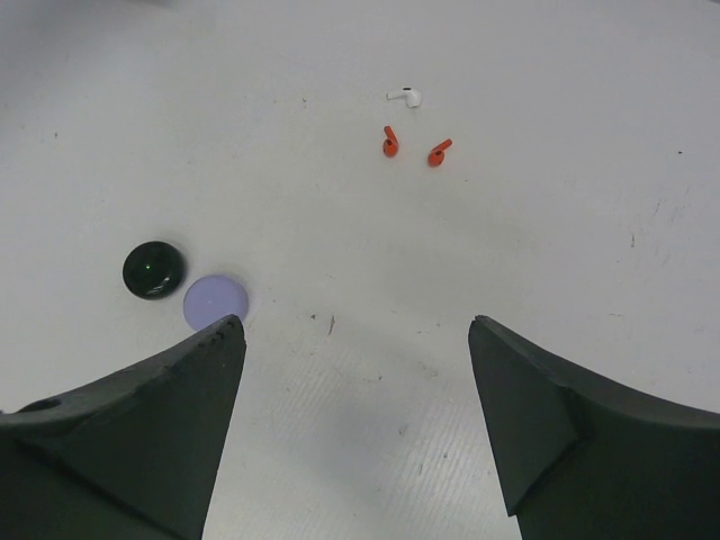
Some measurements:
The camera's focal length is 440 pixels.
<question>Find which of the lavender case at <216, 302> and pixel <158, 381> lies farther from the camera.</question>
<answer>The lavender case at <216, 302>.</answer>
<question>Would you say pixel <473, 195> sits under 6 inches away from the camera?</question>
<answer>No.</answer>
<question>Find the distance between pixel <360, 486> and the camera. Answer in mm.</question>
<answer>320 millimetres.</answer>
